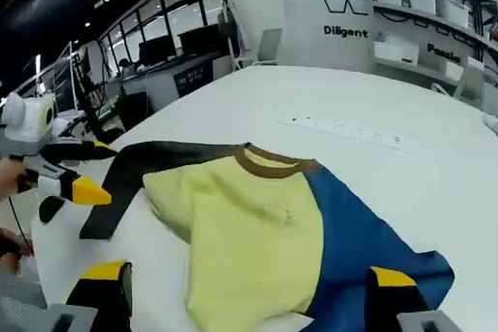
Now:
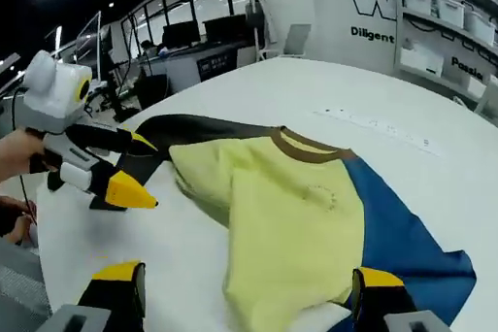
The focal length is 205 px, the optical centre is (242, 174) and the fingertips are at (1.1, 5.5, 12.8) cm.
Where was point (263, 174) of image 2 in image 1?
[224, 196]
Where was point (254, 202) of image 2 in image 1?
[213, 225]
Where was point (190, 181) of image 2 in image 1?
[160, 207]
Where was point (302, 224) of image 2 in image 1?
[256, 243]
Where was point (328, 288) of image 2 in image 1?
[286, 300]
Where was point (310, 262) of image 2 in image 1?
[264, 278]
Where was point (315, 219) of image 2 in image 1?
[271, 237]
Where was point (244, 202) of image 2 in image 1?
[203, 226]
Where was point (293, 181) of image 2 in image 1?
[249, 201]
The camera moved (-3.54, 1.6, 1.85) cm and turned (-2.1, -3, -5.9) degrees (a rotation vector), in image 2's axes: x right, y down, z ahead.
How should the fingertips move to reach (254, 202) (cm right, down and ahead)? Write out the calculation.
In image 1: (213, 225)
Lens distortion: small
Without the rotation = (213, 225) rotated by (2.1, 3, 5.9) degrees = (219, 214)
Parallax in x = 219 - 254 = -35 px
Pixels from centre = 219 - 242 = -23 px
Depth = (focal length * move right - pixels from centre * move ahead) / parallax = (205 * (-3.54) - (-23) * 1.85) / (-35) = (-725.7 - (-42.55)) / (-35) = -683.15 / (-35) = 19.5 cm
Right of the camera = (x - centre x) * depth / focal length = (254 - 242) * 19.5 / 205 = 1.1 cm
Down from the camera = (y - centre y) * depth / focal length = (202 - 174) * 19.5 / 205 = 2.7 cm
Offset = (right, down, depth) - fingertips = (1.1, 2.7, 19.5) - (1.1, 5.5, 12.8) = (0.0, -2.8, 6.7) cm
Would closing now pinch that exact spot? no
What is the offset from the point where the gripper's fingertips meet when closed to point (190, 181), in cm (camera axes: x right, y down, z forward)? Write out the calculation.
In image 1: (160, 207)
Lens distortion: too large to triangulate
Depth ~ 23.2 cm
Right of the camera = (x - centre x) * depth / focal length = (190 - 242) * 23.2 / 205 = -5.9 cm
Down from the camera = (y - centre y) * depth / focal length = (181 - 174) * 23.2 / 205 = 0.8 cm
Offset = (right, down, depth) - fingertips = (-5.9, 0.8, 23.2) - (1.1, 5.5, 12.8) = (-7.0, -4.7, 10.4) cm
Would closing now pinch that exact spot? no
